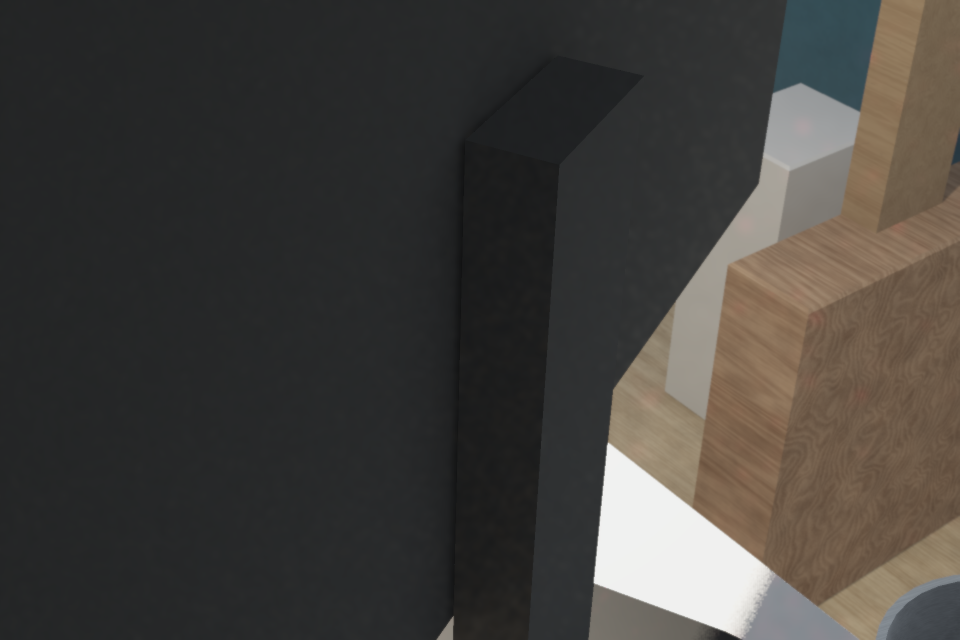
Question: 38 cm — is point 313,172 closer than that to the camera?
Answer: Yes.

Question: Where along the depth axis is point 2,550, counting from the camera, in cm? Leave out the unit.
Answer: 24.2

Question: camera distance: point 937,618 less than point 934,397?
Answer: Yes.

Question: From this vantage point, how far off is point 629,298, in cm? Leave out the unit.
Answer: 54.1

